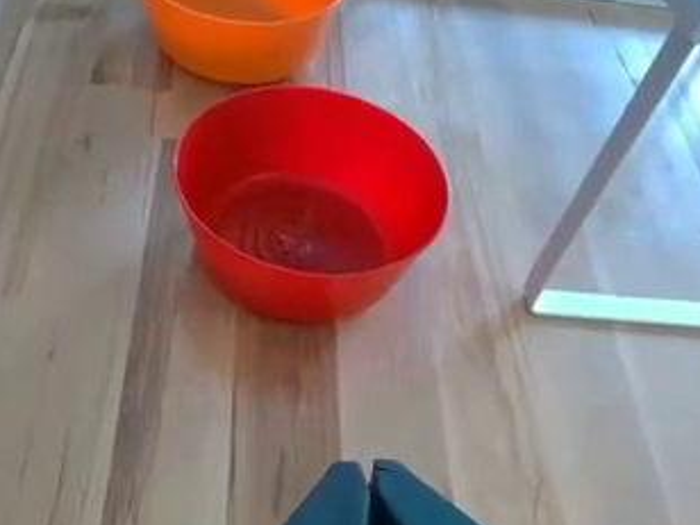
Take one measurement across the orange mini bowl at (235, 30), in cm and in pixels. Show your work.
Physical size ≈ 9.4 cm
Edge pixels: (151, 19), (328, 19)
Apparent size = 328 − 151 = 177 px
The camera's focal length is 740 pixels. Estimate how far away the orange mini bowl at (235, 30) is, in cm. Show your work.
Depth = focal length × physical size ÷ apparent size = 740 × 9.4 ÷ 177 = 39.3 cm
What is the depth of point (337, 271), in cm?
34.5
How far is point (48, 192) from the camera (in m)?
0.351
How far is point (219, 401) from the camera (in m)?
0.298
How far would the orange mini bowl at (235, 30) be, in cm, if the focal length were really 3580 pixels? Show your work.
Depth = focal length × physical size ÷ apparent size = 3580 × 9.4 ÷ 177 = 190.1 cm
